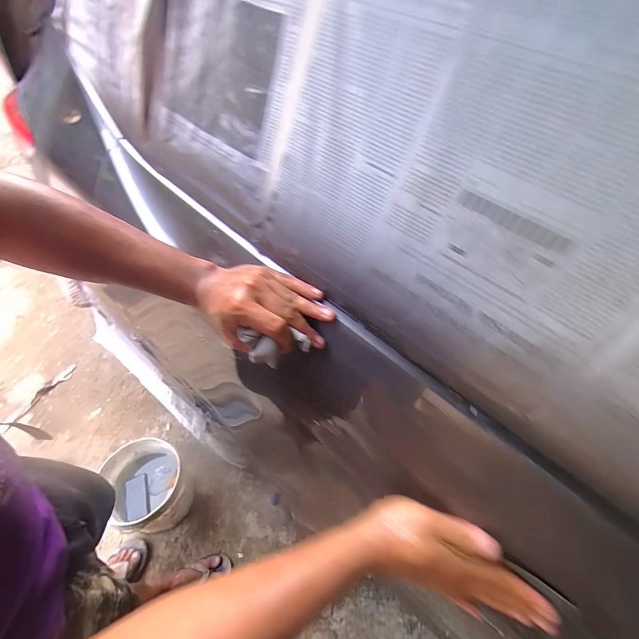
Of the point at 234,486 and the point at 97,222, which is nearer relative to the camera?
the point at 97,222

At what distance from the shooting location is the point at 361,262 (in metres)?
0.325

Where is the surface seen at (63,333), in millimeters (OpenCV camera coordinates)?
(-1297, 72, 1622)

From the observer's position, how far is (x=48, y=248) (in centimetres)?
34.2

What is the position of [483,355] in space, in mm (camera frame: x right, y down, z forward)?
(142, 32, 277)

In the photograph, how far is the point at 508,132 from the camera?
0.743 ft

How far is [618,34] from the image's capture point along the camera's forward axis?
0.185 metres

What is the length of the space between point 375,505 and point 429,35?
0.438m

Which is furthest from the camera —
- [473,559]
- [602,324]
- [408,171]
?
[473,559]

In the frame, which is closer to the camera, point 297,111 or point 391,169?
point 391,169

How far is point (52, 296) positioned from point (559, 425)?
2230 millimetres

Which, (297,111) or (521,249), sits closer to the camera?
(521,249)

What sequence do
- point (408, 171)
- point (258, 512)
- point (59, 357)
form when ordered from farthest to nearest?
point (59, 357), point (258, 512), point (408, 171)

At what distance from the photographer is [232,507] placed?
1.172m

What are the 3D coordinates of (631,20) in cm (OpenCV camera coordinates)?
(17.8, -17.1, 18.3)

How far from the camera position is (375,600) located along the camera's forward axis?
102.2 cm

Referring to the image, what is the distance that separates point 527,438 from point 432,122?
0.279 metres

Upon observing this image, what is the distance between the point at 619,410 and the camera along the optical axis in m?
0.234

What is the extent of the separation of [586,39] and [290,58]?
241mm

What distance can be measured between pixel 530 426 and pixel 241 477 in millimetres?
1162

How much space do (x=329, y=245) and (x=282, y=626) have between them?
1.166ft

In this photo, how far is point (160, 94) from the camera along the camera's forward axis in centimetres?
43.3

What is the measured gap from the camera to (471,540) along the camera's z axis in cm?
30.6
